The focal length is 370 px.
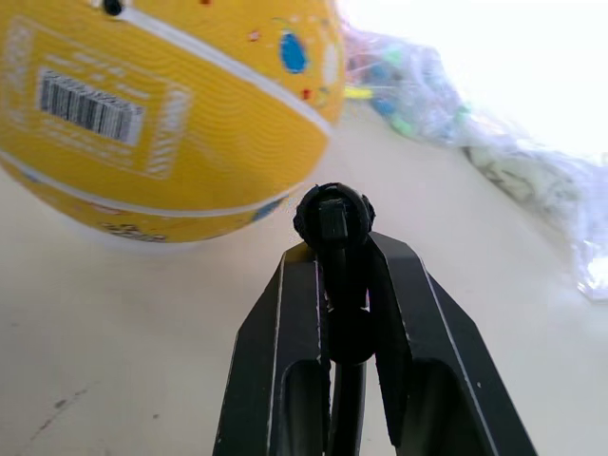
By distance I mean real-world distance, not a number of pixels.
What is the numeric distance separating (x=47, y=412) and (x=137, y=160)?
4.44 inches

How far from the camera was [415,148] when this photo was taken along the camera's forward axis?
0.46 meters

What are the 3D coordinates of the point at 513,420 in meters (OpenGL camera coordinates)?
(0.031, -0.029, -0.055)

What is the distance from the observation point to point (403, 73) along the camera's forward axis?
1.626ft

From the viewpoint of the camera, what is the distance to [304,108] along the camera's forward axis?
0.15 m

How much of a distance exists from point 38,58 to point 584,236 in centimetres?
57.6

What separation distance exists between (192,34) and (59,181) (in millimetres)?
70

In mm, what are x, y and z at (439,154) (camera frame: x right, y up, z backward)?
(175, 95, -483)

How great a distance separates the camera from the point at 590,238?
1.550 feet

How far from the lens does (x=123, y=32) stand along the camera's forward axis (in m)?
0.11

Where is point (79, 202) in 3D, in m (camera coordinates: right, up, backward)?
(-0.085, 0.009, -0.139)

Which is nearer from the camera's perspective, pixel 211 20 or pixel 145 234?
pixel 211 20

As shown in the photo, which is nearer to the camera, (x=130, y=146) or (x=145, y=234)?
(x=130, y=146)

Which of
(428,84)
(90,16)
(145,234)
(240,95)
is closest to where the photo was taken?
(90,16)

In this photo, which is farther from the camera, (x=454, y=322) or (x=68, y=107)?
(x=68, y=107)

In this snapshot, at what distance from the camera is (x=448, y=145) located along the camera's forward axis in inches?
19.83

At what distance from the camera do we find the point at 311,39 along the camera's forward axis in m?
0.14

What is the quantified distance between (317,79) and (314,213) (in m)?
0.08

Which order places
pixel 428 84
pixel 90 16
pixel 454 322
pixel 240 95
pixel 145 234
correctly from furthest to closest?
pixel 428 84 → pixel 145 234 → pixel 240 95 → pixel 90 16 → pixel 454 322

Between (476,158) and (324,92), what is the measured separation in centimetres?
41.6

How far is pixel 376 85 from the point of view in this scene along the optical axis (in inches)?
18.27

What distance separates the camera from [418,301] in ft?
0.22

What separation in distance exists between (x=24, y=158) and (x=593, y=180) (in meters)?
0.66
